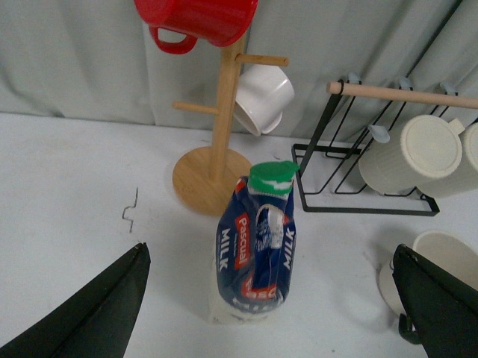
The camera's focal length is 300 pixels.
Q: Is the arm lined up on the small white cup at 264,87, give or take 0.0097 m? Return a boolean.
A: False
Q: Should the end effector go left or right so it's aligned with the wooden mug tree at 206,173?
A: Going by the photo, left.
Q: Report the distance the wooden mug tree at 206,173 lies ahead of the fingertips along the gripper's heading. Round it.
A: 0.31 m forward.
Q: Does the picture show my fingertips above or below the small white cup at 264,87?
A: The fingertips appear below the small white cup at 264,87 in the picture.
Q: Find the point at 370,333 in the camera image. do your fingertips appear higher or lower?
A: In the camera image, the fingertips appear higher than the point at 370,333.
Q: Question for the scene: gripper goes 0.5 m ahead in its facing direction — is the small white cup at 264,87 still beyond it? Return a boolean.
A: False
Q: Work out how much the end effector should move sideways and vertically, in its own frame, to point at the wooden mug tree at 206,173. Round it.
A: It's 0.06 m left and 0.14 m down.
